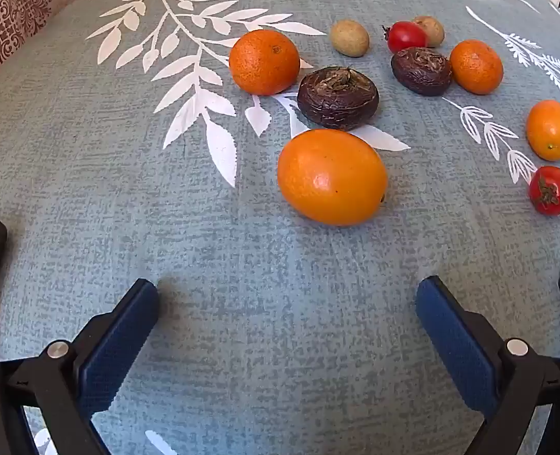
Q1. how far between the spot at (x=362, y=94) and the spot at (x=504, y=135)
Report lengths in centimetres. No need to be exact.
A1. They're about 10 cm apart.

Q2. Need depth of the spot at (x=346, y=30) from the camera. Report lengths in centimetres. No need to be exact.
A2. The spot at (x=346, y=30) sits about 17 cm away.

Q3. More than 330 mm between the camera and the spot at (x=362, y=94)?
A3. no

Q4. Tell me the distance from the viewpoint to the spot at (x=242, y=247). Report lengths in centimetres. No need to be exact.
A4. Maybe 12 cm.

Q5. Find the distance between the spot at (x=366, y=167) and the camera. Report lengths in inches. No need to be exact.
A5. Close to 4 in.

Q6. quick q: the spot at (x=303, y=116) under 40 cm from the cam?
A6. yes

